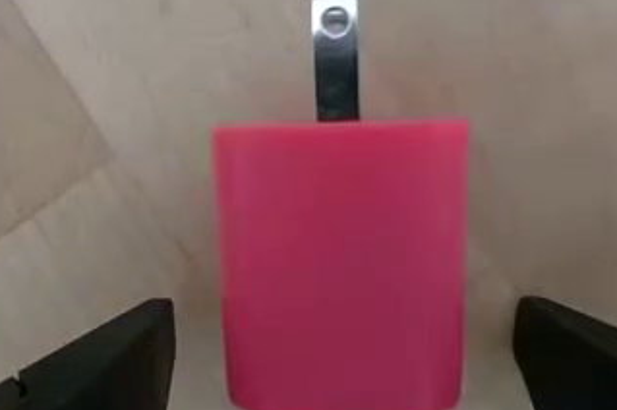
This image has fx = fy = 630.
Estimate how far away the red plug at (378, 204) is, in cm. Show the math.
True size: about 3.0 cm
Edge pixels: (217, 204), (467, 204)
Size in pixels = 467 - 217 = 250 px
Distance = focal length * true size / size in pixels = 630 * 3.0 / 250 = 7.6 cm
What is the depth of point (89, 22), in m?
0.109
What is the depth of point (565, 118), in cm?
10.2
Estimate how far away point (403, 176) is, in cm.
7.1
